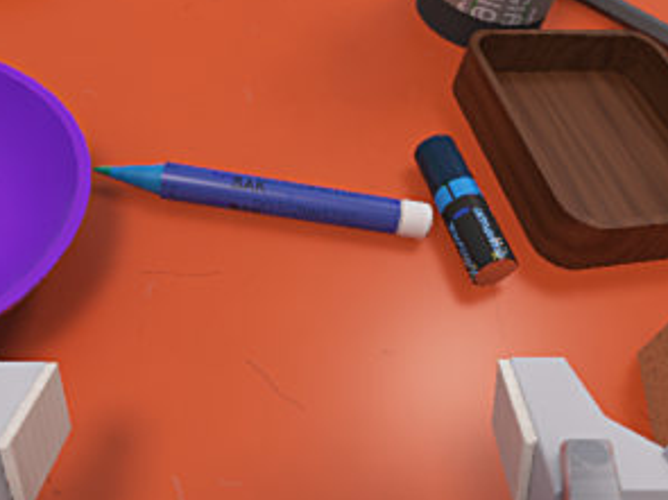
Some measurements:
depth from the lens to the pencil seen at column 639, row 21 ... 0.306 m.
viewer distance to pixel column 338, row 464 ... 0.168 m.
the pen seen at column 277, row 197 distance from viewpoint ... 0.202 m.
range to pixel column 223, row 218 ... 0.206 m.
